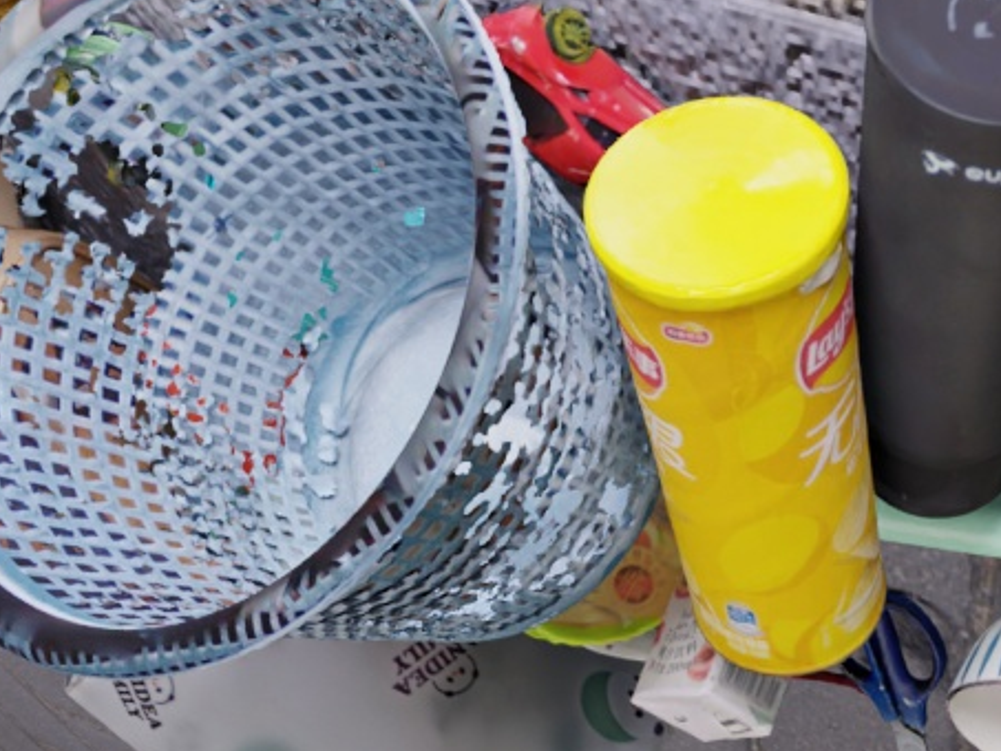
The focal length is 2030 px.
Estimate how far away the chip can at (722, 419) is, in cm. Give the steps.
Opposite edges: (711, 97), (762, 675)
Physical size across the line of sight ≈ 17.9 cm
Size in pixels = √((762 - 711)² + (675 - 97)²) = 580 px
Distance from the camera = focal length × physical size / size in pixels = 2030 × 17.9 / 580 = 62.6 cm
